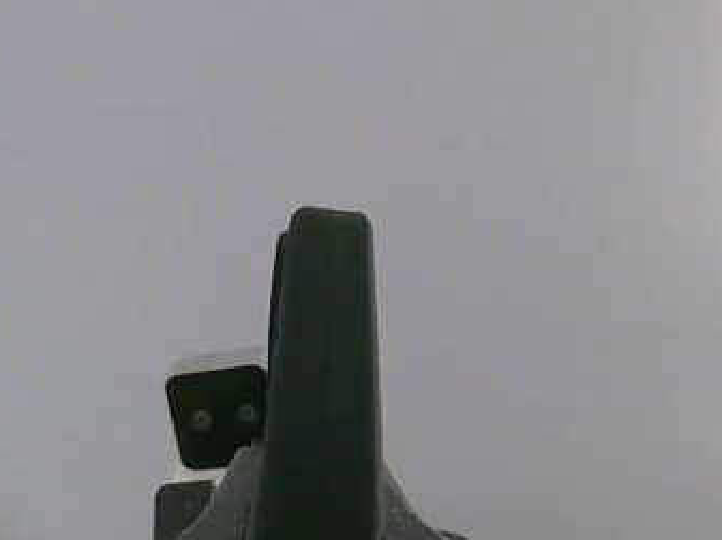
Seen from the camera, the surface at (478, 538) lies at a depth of 0.822 m.
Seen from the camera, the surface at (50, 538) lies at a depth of 0.790 m.
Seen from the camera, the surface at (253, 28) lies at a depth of 0.794 m.
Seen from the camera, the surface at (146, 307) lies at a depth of 0.791 m.
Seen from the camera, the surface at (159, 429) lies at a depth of 0.796 m.
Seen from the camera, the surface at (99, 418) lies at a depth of 0.790 m.
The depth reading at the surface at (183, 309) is 0.794 m.
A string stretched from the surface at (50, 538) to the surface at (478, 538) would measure 0.427 m.
